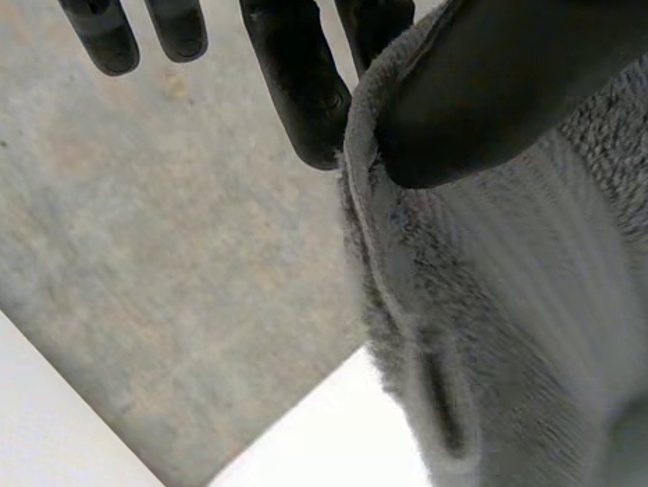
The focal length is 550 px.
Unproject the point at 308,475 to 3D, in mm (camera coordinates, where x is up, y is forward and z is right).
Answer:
(-223, 539, -15)

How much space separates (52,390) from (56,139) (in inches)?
11.24

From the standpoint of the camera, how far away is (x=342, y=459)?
518 millimetres

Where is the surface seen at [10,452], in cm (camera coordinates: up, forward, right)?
(-17.9, 48.7, -26.9)

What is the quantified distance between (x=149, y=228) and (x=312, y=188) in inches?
8.11

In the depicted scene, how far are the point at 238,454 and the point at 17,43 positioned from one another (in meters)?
0.561

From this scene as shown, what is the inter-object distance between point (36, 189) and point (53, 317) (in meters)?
0.152

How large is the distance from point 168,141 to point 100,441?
35.2 cm

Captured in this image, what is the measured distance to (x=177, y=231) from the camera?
0.677 meters

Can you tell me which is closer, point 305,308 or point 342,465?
point 342,465

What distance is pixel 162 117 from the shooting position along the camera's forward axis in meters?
0.664

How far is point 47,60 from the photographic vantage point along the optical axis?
2.093 ft

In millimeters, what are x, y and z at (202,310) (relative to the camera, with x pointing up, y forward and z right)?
(-83, 689, -150)

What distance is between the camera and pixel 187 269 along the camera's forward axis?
2.238 feet

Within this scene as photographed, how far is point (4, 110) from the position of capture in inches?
25.01

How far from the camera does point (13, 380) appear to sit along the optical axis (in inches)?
22.44

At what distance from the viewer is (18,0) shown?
627 mm

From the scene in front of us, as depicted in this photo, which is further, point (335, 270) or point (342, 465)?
point (335, 270)

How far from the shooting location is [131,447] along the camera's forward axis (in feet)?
2.251

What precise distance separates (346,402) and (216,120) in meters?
0.370
